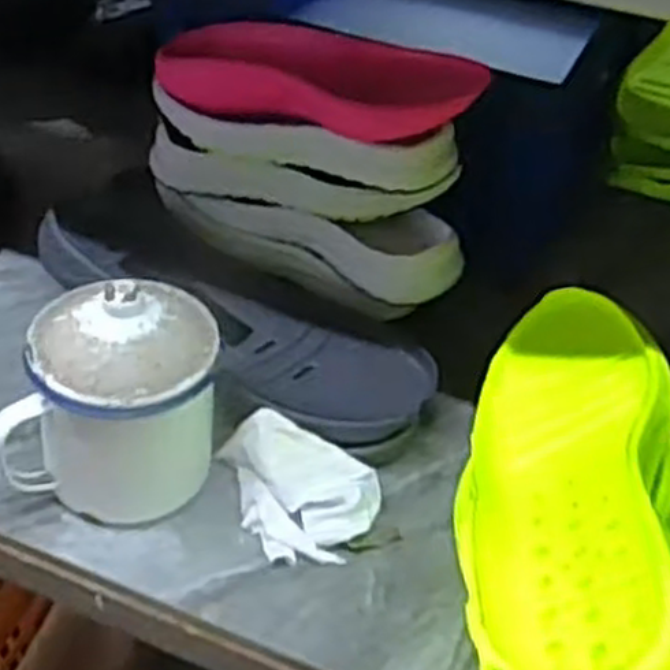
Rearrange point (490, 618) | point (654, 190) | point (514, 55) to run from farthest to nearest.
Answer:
point (654, 190), point (514, 55), point (490, 618)

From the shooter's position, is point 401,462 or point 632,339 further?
point 401,462

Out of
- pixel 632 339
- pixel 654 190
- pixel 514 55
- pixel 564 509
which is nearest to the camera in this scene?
pixel 564 509

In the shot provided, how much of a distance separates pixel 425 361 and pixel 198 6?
0.355 m

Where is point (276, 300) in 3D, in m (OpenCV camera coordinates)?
(-0.041, -0.025, 0.739)

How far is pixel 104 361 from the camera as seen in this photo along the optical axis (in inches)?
21.56

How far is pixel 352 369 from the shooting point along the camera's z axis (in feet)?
2.235

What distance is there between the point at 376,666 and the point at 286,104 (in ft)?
1.195

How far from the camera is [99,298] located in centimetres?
57.3

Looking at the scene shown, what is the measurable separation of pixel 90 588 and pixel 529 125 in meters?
0.437

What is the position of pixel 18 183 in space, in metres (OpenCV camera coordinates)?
(-0.266, -0.127, 0.860)

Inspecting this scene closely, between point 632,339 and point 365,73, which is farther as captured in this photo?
point 365,73

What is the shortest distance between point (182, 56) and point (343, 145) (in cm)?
14.6

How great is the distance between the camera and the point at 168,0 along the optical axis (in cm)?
82.5

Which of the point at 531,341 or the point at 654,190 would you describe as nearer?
the point at 531,341

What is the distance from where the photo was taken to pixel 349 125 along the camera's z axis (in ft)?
2.279

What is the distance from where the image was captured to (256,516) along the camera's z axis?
615 millimetres

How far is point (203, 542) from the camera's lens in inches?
24.02

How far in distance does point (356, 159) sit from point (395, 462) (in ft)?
0.656

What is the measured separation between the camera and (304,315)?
72.1 cm

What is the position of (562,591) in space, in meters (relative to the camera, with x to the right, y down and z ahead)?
(0.101, 0.113, 0.487)

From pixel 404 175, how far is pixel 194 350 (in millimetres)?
202

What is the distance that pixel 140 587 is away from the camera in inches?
23.02
